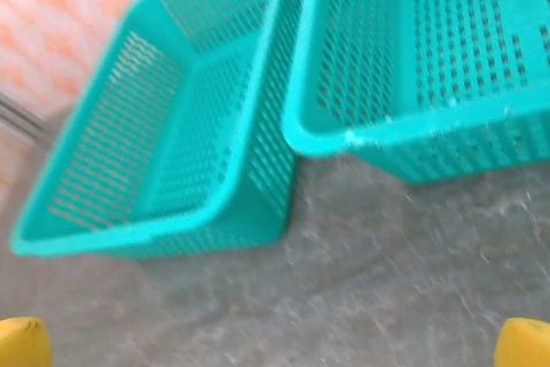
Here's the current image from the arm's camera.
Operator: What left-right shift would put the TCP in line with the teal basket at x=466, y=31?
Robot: 156 millimeters right
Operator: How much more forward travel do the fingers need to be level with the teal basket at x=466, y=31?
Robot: 302 millimeters
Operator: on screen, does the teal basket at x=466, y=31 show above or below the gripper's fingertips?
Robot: above
